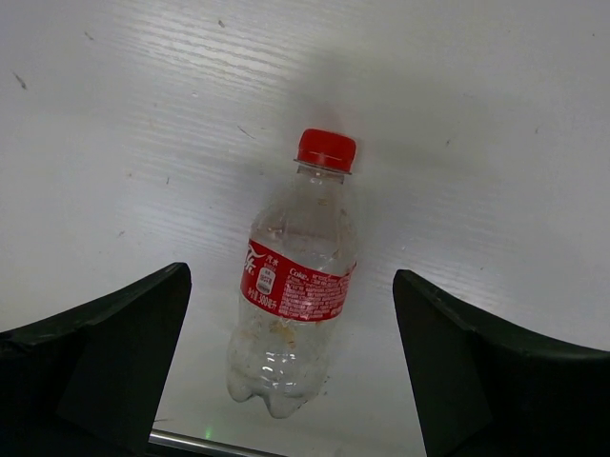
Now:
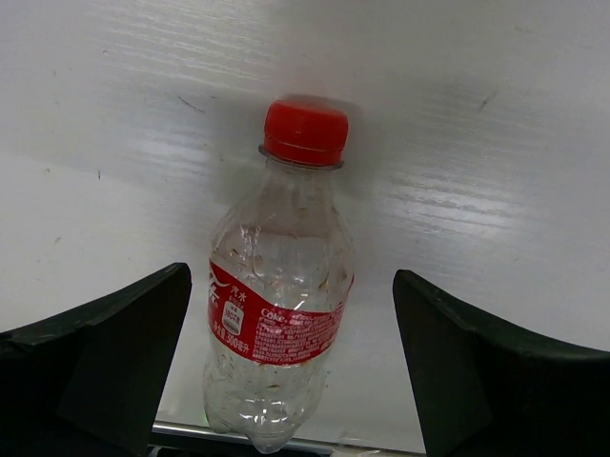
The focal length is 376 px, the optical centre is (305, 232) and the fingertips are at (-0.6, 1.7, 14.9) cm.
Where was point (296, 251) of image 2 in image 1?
[317, 230]
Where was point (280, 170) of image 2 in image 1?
[308, 175]
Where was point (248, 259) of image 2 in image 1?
[280, 236]
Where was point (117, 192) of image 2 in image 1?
[179, 196]
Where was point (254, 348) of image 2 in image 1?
[280, 304]
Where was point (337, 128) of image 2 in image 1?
[349, 145]
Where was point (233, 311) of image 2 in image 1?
[267, 275]
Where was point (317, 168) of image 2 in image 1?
[334, 170]
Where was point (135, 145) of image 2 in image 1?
[201, 159]
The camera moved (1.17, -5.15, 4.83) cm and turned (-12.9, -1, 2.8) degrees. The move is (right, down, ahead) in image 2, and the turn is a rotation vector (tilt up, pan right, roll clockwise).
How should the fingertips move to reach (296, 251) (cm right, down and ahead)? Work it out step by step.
Match in image 1: (317, 230)
Lens distortion: small
Without the rotation = (317, 230) rotated by (12.9, 1, -2.8) degrees = (322, 143)
Shift in y = 143 − 251 = -108 px
Pixels from centre = 143 − 232 = -89 px
Depth = (focal length × move down − pixels from centre × move ahead) / shift = (376 × (-5.15) − (-89) × 4.83) / (-108) = (-1936.4 − (-429.87)) / (-108) = -1506.53 / (-108) = 13.9 cm
Right of the camera = (x − centre x) × depth / focal length = (296 − 305) × 13.9 / 376 = -0.3 cm
Down from the camera = (y − centre y) × depth / focal length = (251 − 232) × 13.9 / 376 = 0.7 cm
Offset = (right, down, depth) − fingertips = (-0.3, 0.7, 13.9) − (-0.6, 1.7, 14.9) = (0.3, -1.0, -1.0) cm
Would the fingertips close on that exact spot? maybe
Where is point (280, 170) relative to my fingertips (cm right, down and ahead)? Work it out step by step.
Match in image 1: (308, 175)
Lens distortion: small
Without the rotation = (308, 175) rotated by (12.9, 1, -2.8) degrees = (310, 83)
Shift in y = 83 − 170 = -87 px
Pixels from centre = 83 − 232 = -149 px
Depth = (focal length × move down − pixels from centre × move ahead) / shift = (376 × (-5.15) − (-149) × 4.83) / (-87) = (-1936.4 − (-719.67)) / (-87) = -1216.73 / (-87) = 14.0 cm
Right of the camera = (x − centre x) × depth / focal length = (280 − 305) × 14.0 / 376 = -0.9 cm
Down from the camera = (y − centre y) × depth / focal length = (170 − 232) × 14.0 / 376 = -2.3 cm
Offset = (right, down, depth) − fingertips = (-0.9, -2.3, 14.0) − (-0.6, 1.7, 14.9) = (-0.3, -4.0, -0.9) cm
Would the fingertips close on that exact spot? no
